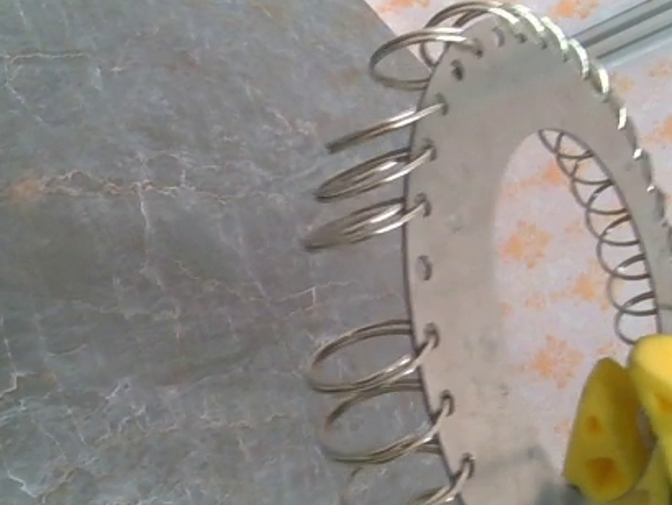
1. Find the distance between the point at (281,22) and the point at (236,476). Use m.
That's roughly 0.330 metres.
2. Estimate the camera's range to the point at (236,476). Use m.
0.288 metres or so.
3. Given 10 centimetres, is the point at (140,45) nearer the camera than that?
no
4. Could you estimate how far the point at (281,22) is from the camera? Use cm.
Roughly 47.8 centimetres.
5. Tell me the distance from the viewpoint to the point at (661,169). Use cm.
The point at (661,169) sits about 72.7 centimetres away.
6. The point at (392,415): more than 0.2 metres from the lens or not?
yes
